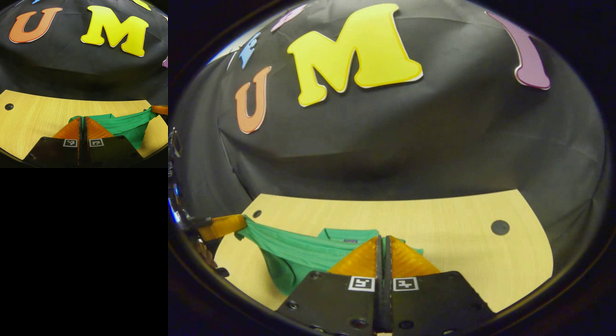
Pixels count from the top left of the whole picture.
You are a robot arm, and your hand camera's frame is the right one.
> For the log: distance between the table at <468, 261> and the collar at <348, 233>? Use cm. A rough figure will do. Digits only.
29
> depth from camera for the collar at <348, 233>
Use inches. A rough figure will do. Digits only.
13
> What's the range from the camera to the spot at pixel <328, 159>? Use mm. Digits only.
417
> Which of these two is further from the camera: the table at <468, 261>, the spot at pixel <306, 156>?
spot at pixel <306, 156>
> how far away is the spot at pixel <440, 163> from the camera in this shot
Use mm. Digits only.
368
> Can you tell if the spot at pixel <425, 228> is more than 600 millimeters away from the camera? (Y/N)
N
